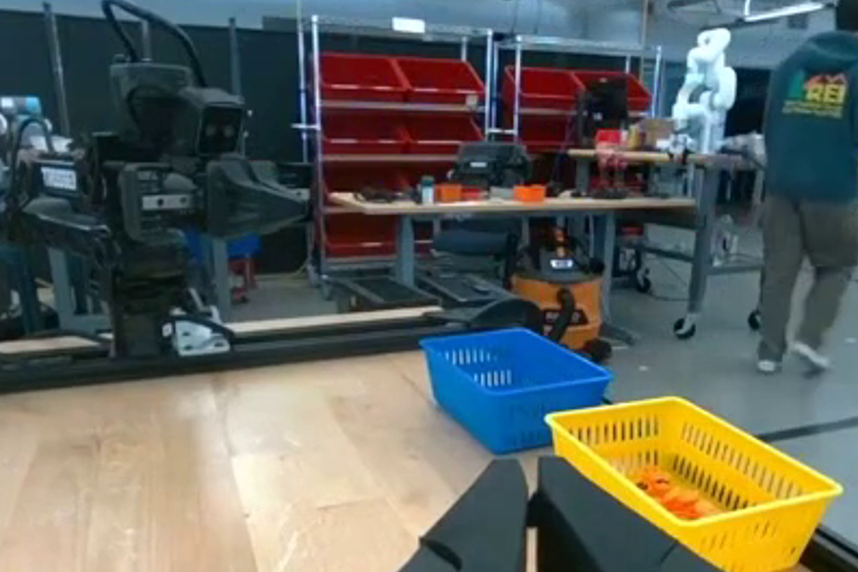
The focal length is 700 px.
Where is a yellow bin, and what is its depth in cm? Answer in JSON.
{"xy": [614, 438], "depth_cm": 48.0}
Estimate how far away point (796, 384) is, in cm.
272.2
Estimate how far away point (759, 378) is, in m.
2.783
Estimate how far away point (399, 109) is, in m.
3.604
